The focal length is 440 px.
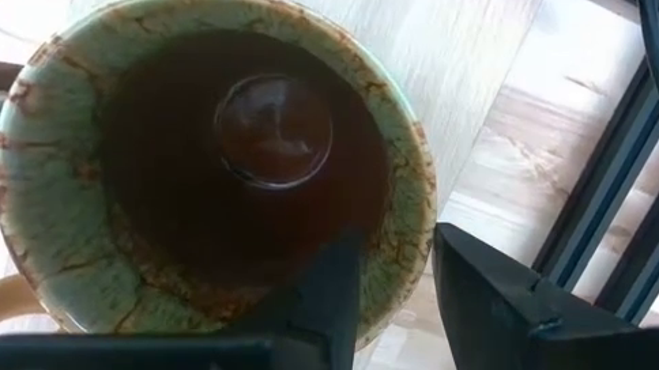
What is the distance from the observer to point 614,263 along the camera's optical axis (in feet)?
0.928

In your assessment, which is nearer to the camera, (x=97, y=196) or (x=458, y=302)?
(x=458, y=302)

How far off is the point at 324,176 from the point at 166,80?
86mm

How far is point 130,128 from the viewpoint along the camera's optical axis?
143 millimetres

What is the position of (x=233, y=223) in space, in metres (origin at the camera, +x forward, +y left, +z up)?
(0.185, 0.039, -0.016)

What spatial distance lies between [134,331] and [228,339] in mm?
94

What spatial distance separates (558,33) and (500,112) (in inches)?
2.17

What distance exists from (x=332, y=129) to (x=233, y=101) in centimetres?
4.8

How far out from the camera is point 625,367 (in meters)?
0.041

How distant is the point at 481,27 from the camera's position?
197mm

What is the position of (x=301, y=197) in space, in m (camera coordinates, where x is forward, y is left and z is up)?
(0.211, 0.013, -0.006)

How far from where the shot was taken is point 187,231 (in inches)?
6.40

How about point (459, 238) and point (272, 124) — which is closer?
point (459, 238)

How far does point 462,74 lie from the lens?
0.203m

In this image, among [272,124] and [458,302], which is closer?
[458,302]

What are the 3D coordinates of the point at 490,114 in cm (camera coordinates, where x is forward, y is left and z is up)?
(25.6, -9.6, 4.2)

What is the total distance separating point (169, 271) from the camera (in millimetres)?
142

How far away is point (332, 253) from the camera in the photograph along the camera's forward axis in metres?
0.087

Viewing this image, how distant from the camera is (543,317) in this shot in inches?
2.39

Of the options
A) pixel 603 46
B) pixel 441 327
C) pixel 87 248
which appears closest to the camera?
pixel 87 248

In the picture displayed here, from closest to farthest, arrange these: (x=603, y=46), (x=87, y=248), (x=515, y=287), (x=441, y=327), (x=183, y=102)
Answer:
1. (x=515, y=287)
2. (x=87, y=248)
3. (x=183, y=102)
4. (x=603, y=46)
5. (x=441, y=327)

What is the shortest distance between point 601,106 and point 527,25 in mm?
97

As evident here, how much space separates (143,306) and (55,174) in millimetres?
42
